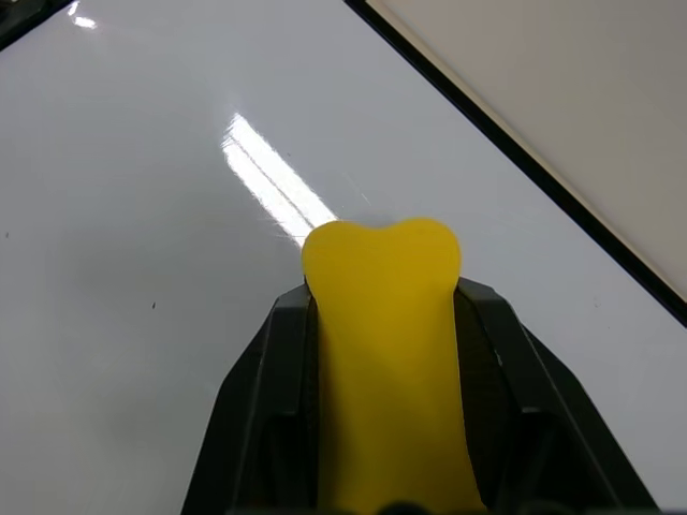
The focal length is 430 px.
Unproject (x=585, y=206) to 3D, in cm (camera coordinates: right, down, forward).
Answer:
(7.8, -1.6, 13.2)

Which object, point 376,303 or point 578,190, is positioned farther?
point 578,190

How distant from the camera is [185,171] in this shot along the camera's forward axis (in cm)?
12.9

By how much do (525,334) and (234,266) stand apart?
81mm

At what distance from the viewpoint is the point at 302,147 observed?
0.427 feet

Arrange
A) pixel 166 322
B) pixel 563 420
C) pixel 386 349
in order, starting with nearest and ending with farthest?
pixel 563 420 < pixel 386 349 < pixel 166 322

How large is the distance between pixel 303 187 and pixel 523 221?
0.213ft

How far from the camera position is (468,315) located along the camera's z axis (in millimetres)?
80

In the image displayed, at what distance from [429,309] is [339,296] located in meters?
0.019

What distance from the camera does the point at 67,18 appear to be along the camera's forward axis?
0.465ft

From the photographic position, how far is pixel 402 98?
0.432 ft

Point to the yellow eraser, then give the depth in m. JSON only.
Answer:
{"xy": [381, 322], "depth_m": 0.085}

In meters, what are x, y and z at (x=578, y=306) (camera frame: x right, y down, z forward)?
(0.066, 0.014, 0.116)

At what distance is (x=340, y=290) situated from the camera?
87mm

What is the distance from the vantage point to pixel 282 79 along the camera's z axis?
13.5 cm

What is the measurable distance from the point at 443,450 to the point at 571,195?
0.312ft

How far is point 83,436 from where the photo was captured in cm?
11.1

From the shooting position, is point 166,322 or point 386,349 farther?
point 166,322
